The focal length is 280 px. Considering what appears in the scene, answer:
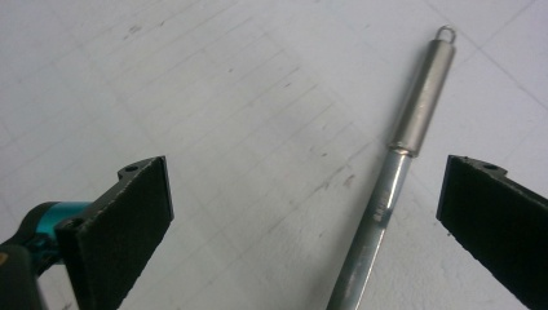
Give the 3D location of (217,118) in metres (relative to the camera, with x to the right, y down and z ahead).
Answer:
(-0.040, -0.026, 0.200)

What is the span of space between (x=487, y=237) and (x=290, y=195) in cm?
12.1

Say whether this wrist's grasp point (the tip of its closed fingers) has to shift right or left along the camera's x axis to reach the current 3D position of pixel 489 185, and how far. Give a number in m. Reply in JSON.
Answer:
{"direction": "right", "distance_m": 0.050}

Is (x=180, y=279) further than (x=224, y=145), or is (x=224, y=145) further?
(x=224, y=145)

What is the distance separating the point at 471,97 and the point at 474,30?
0.07m

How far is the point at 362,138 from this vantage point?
0.20m

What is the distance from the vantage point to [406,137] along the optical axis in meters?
0.19

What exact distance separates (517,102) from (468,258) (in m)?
0.13

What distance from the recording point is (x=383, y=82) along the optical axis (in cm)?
21.6

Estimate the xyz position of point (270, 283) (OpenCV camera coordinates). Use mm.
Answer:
(-2, 80, 174)

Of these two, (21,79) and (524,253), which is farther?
(21,79)

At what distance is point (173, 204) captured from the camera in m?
0.18

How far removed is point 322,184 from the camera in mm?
192

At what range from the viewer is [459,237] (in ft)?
0.29

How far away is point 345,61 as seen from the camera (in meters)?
0.22

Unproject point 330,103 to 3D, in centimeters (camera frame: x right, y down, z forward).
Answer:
(4.2, -3.7, 20.8)

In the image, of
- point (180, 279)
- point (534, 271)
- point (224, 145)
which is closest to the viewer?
point (534, 271)

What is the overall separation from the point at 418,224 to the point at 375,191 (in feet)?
0.12

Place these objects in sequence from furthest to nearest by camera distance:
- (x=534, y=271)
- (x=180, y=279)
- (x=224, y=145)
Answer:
(x=224, y=145), (x=180, y=279), (x=534, y=271)

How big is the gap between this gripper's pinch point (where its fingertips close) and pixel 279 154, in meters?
0.08

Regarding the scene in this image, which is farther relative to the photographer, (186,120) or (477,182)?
(186,120)

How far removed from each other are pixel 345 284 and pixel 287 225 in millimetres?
51

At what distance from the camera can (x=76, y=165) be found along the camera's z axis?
0.610 feet

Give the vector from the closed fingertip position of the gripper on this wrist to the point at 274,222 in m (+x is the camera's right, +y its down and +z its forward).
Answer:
(-0.008, 0.038, 0.071)

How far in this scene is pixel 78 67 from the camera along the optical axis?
205 millimetres

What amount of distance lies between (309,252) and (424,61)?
167mm

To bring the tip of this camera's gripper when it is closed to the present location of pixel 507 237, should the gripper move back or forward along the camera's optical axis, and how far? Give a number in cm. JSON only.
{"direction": "back", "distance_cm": 4.1}
